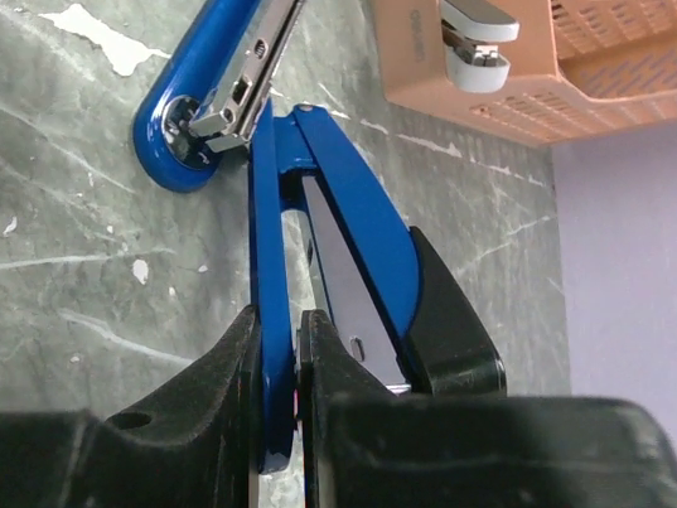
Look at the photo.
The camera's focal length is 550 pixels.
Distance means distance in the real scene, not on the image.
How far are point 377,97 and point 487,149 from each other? 18.1 cm
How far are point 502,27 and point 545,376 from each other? 39.0 cm
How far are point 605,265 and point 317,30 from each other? 48.0 cm
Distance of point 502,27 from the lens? 28.5 cm
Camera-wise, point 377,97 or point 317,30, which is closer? Point 317,30
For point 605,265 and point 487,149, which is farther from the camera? Point 605,265
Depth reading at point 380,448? 3.3 cm
